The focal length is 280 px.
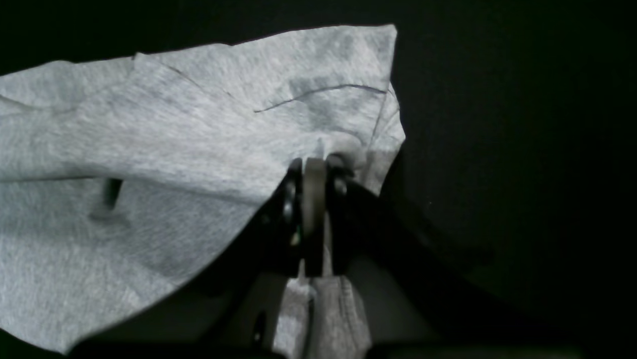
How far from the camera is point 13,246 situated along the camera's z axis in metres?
0.186

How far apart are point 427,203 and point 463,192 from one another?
0.029 meters

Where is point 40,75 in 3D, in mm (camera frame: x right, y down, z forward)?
(-205, -77, 204)

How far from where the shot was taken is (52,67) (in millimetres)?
205

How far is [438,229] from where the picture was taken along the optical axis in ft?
0.672

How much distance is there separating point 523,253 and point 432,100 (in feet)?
0.442

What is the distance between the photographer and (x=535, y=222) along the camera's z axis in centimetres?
20.7

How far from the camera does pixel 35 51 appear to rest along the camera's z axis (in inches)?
8.47

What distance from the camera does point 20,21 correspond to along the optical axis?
0.220 m

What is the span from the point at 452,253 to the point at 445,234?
1.5 cm

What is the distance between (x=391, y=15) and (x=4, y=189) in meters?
0.319

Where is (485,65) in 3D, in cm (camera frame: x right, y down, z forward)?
(14.2, -9.7, 23.4)

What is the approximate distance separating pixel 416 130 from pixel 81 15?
28.5 cm

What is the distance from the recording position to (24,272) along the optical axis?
18.1cm

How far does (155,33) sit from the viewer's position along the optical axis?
22.3 cm

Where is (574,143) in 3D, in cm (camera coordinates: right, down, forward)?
(20.8, -2.9, 22.2)

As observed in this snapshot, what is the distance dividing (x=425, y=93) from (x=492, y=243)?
12.7 cm

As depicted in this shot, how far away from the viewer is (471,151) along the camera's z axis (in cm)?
21.9
